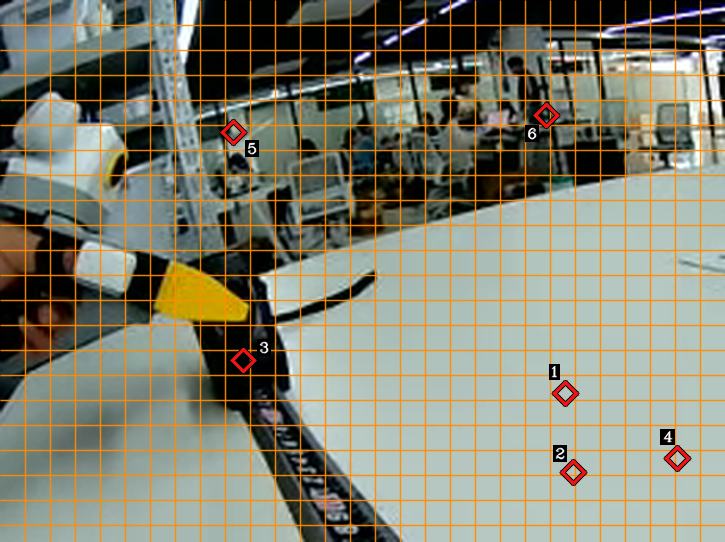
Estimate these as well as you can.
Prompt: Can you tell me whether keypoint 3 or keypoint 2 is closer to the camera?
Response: keypoint 2

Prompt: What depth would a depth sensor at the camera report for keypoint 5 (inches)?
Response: 229.9in

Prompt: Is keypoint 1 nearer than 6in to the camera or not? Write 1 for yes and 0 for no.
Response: 0

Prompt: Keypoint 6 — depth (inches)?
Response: 201.7in

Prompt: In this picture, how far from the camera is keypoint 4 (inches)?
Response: 6.8in

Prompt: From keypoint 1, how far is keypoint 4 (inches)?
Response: 2.8in

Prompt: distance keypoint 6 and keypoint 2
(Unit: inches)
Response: 213.4in

